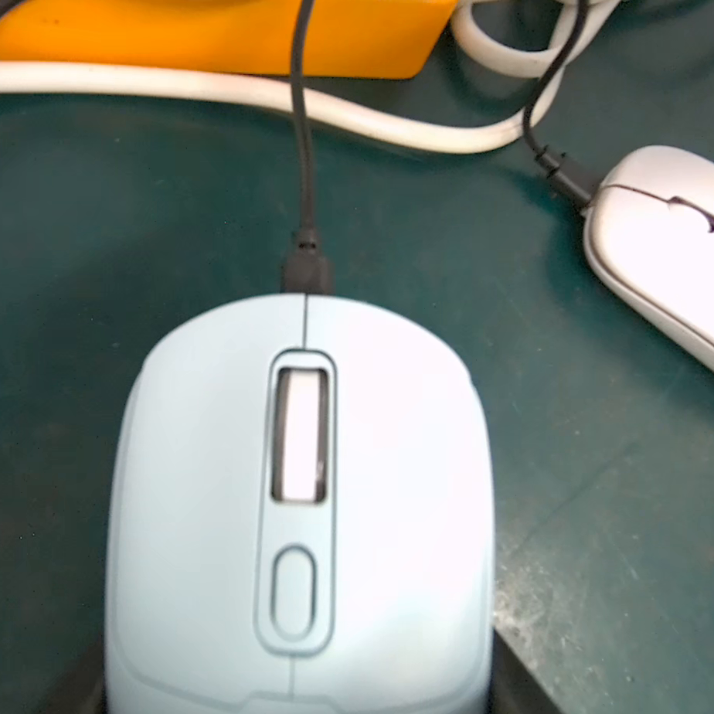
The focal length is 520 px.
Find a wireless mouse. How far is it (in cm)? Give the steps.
Pixel: (301, 511)
Opposite edges: (108, 562), (493, 562)
Span in pixels = 493 - 108 = 385 px
True span ≈ 5.4 cm
Distance from the camera = focal length × true span / span in pixels = 520 × 5.4 / 385 = 7.3 cm
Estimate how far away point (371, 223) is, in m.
0.16
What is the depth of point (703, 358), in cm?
16.6
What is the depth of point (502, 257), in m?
0.17
